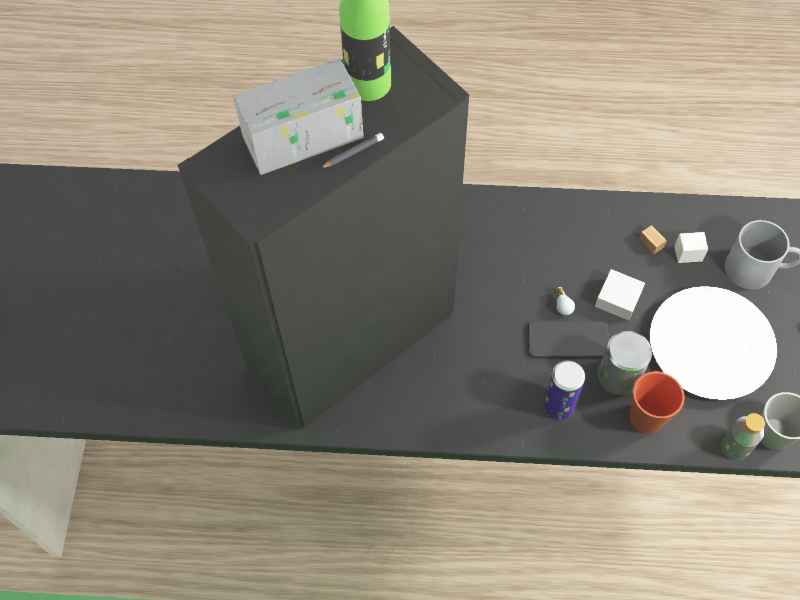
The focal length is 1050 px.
The distance from the box at (300, 116) to the can at (564, 389) is 0.69 m.
The distance between the lens and the cup at (655, 401) is 1.80 m.
The distance between the lens and the point at (794, 407) is 1.75 m.
Seen from the camera, the box at (300, 116) lies at a depth of 1.25 m.
